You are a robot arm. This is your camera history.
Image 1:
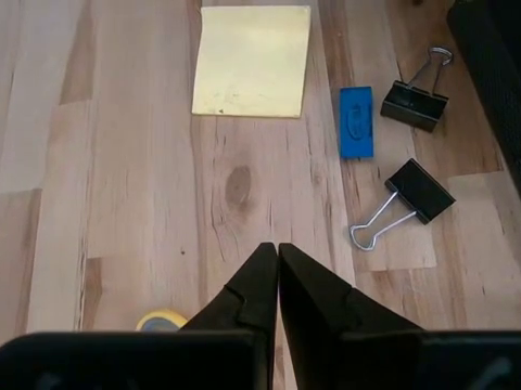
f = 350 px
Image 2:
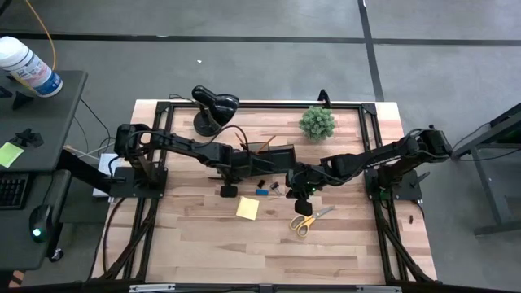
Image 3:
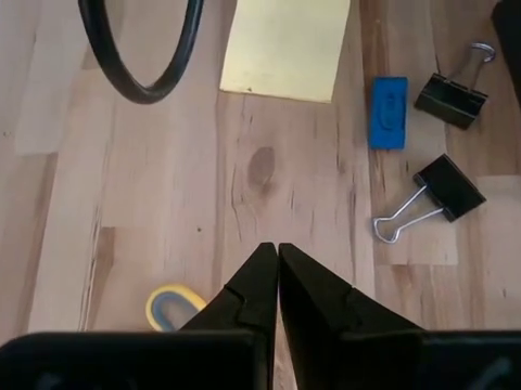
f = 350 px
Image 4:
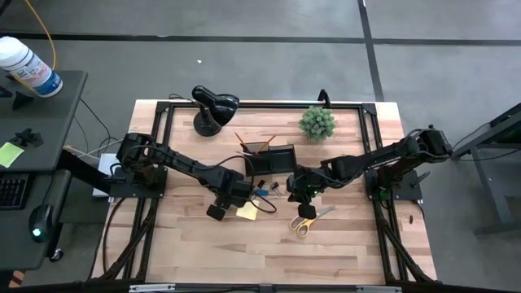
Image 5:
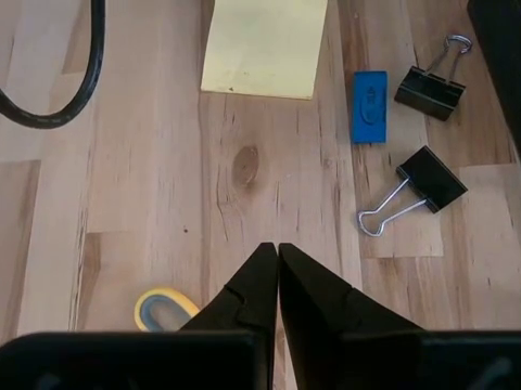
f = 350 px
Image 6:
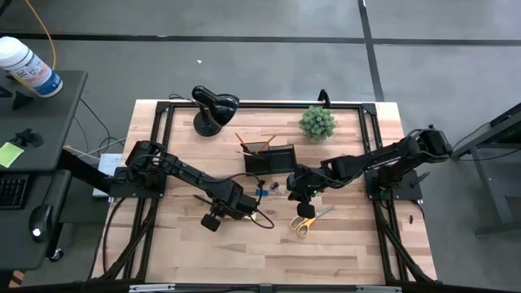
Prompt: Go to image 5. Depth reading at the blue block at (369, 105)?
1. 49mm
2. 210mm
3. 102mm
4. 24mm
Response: 2.

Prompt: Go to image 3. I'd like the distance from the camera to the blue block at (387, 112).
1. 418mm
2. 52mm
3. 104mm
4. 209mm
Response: 4.

